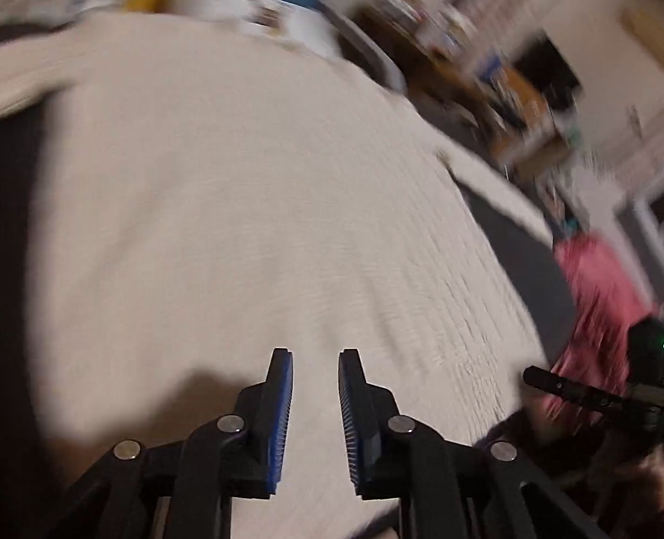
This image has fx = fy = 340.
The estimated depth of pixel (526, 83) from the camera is 173.6 cm.
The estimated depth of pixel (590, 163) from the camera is 209.0 cm.
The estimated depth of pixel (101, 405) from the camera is 12.1 cm.
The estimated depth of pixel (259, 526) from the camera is 12.7 cm.
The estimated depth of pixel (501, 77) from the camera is 181.6 cm.
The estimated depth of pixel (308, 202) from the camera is 26.1 cm.
